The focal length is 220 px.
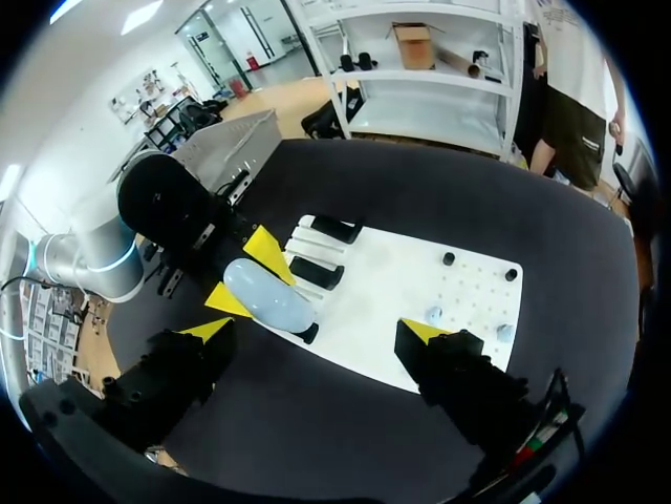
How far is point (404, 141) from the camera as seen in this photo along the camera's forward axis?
1.311 metres

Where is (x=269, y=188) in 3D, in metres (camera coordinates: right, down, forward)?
(-0.093, -0.100, 0.376)

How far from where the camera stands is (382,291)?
224mm

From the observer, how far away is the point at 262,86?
329.0 centimetres

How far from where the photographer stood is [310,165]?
37.2 cm

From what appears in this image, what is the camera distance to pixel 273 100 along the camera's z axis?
264.6 centimetres

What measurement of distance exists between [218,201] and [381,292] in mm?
181

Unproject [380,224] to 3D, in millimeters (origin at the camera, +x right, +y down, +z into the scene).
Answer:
(71, -26, 270)

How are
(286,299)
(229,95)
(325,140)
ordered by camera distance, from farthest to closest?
(229,95) > (325,140) > (286,299)

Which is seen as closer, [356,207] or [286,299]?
[286,299]

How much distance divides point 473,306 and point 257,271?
0.206m

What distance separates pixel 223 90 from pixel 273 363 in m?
4.762

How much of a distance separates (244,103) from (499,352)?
4.134 m

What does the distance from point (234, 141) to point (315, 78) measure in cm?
316.8

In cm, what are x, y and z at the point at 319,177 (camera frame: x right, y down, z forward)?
(-0.6, -10.8, 34.8)

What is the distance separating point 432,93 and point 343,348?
1848 mm

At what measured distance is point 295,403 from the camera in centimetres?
19.3

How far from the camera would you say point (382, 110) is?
141.9cm

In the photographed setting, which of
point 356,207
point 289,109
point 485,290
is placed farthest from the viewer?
point 289,109

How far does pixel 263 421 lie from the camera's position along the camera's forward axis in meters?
0.189

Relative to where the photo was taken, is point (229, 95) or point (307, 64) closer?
point (307, 64)

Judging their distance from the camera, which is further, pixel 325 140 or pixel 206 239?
pixel 325 140

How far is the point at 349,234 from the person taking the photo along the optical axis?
0.818ft
